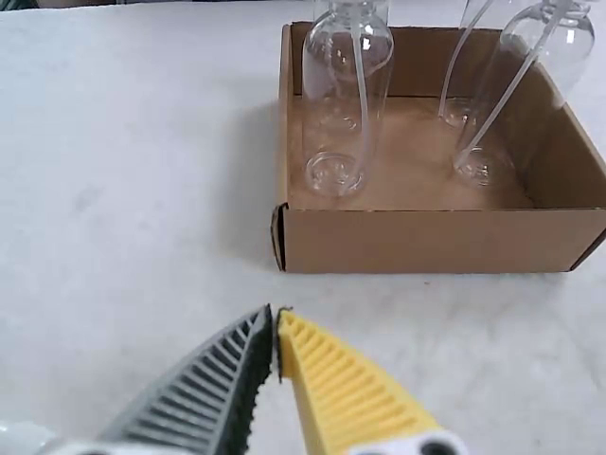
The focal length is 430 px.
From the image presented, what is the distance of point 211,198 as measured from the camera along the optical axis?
0.906 ft

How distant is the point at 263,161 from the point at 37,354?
6.80 inches

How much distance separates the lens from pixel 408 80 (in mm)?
327

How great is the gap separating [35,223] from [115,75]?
15.7 cm

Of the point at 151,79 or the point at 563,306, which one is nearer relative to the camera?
the point at 563,306

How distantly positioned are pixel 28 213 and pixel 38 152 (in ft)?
0.191

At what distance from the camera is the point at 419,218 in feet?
0.682

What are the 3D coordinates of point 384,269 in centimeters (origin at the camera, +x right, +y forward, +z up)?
(4.5, 23.9, -2.4)

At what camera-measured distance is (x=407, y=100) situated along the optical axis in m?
0.338

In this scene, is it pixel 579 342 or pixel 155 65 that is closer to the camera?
pixel 579 342

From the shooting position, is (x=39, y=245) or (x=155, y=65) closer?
(x=39, y=245)

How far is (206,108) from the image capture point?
0.332 meters

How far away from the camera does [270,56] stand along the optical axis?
1.239ft

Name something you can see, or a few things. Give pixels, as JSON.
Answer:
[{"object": "box", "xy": [427, 242]}, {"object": "bottles", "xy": [346, 85]}]

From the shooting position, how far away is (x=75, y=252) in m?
0.250

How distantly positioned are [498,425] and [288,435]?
0.094 m

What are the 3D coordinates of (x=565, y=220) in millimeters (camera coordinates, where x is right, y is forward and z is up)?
(127, 209, 4)

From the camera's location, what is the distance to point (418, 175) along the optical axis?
0.289 meters
